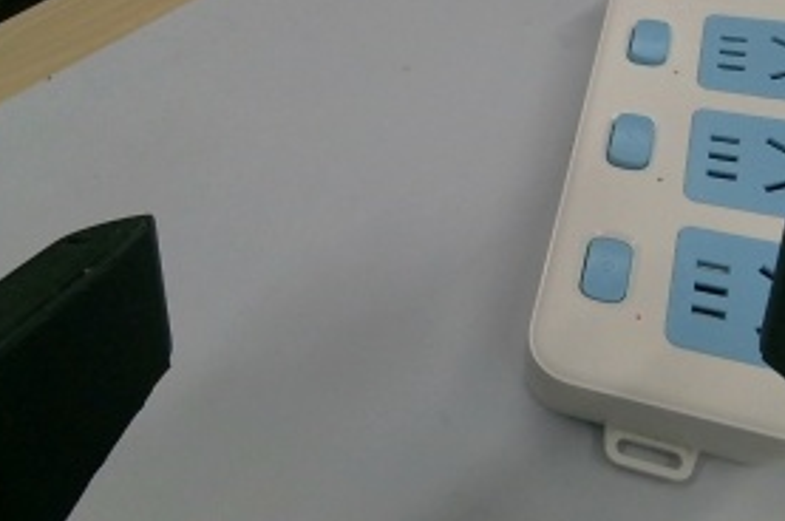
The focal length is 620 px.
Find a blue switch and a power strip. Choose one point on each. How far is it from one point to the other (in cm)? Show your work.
Blue switch: at (607, 253), depth ≈ 16.0 cm
Power strip: at (707, 134), depth ≈ 17.7 cm
Difference across the image ≈ 4.8 cm
Depth difference = 17.7 − 16.0 = 1.7 cm
Straight-line distance = √(difference across the image² + depth difference²) = √(4.8² + 1.7²) = 5.1 cm
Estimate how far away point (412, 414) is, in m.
0.175
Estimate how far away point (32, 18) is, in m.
0.335
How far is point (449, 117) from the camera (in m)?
0.232
